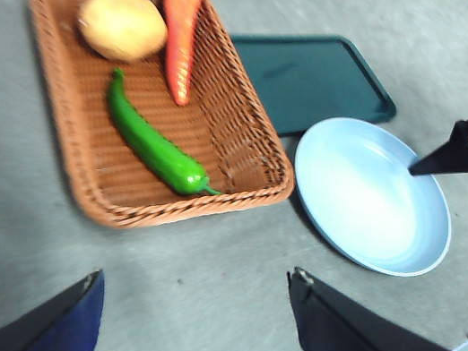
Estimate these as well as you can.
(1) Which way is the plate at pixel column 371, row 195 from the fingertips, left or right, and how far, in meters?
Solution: right by 0.203
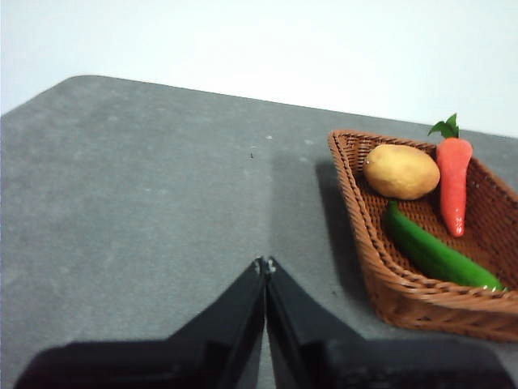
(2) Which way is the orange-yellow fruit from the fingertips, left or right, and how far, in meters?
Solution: right by 0.150
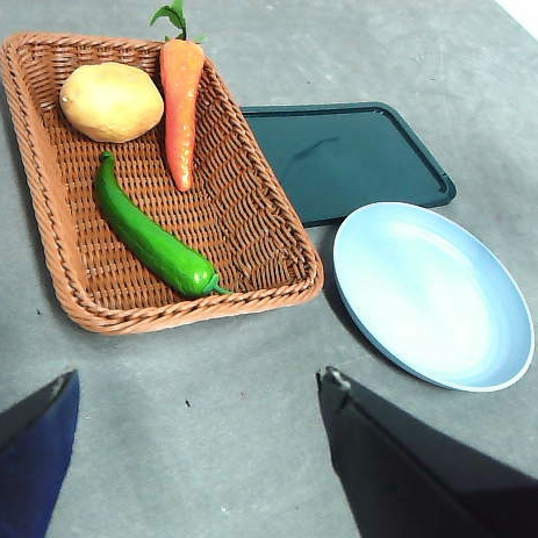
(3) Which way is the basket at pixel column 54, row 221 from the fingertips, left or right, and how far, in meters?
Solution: left by 0.096
